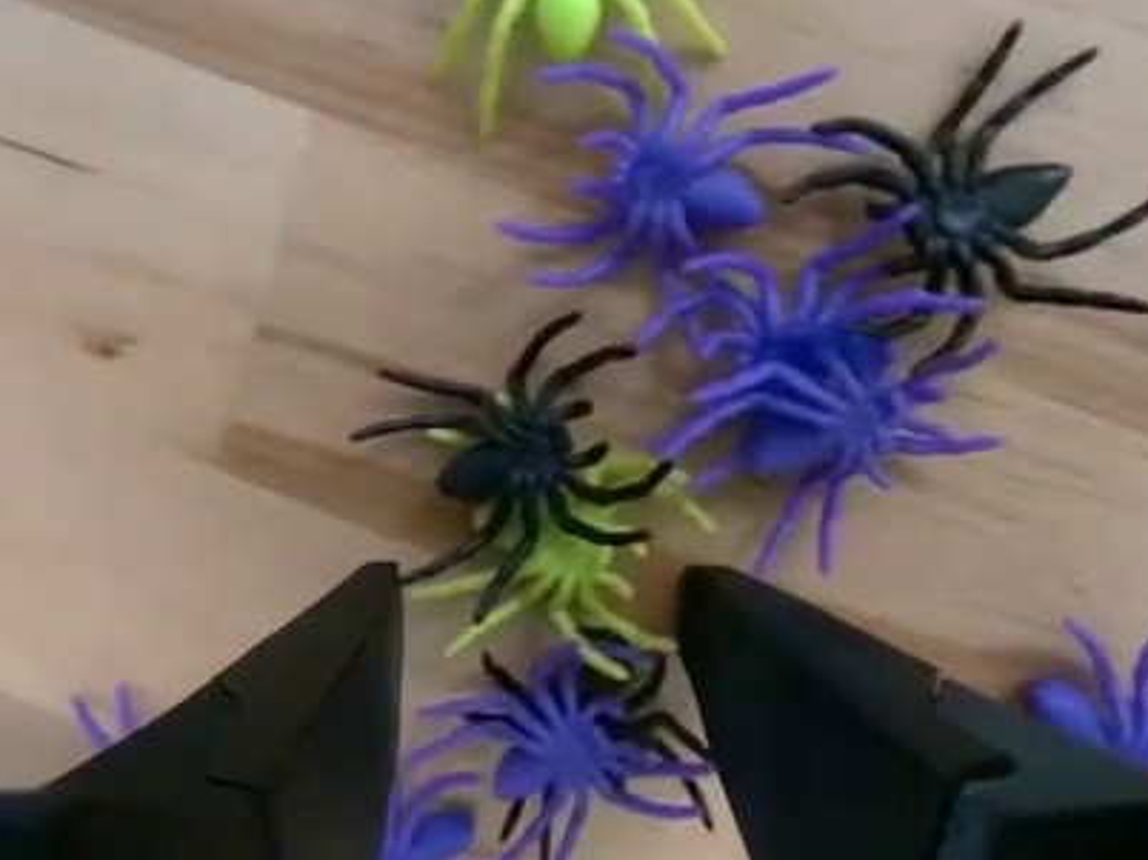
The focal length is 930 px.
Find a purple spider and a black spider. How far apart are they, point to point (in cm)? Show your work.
Purple spider: pixel (675, 195), depth ≈ 9.5 cm
Black spider: pixel (980, 207), depth ≈ 9.1 cm
Gap across the image ≈ 3.0 cm
Depth gap = 9.5 - 9.1 = 0.4 cm
Distance = √(gap across the image² + depth gap²) = √(3.0² + 0.4²) = 3.0 cm
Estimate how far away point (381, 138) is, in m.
0.10
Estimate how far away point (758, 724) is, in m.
0.09
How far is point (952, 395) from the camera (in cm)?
9.8
